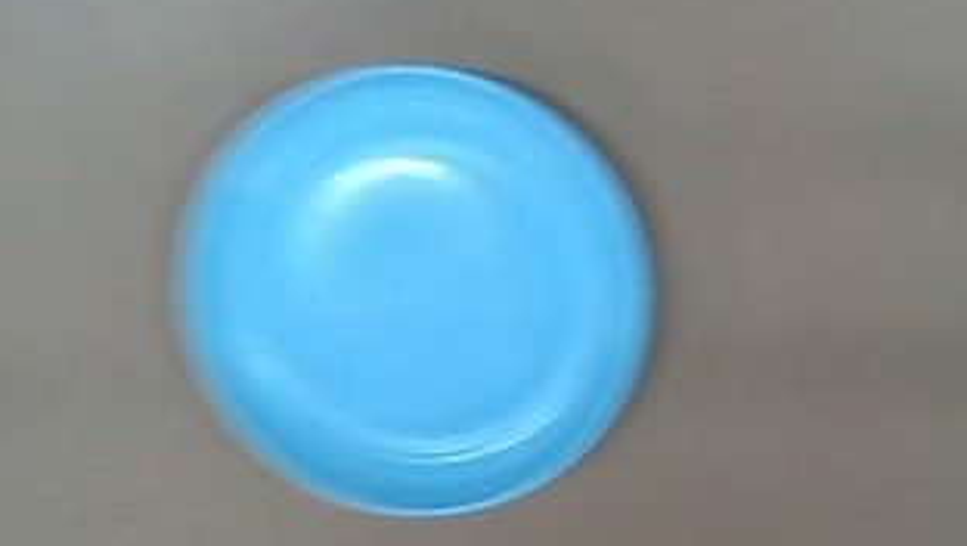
**Teleop here, how wide is the blue plate so I can set the jaws?
A) 3.8 in
B) 17.8 in
C) 8.2 in**
C

**Checking: how far is the blue plate from my camera right now?
A) 8.5 in
B) 21.3 in
C) 13.5 in**
B

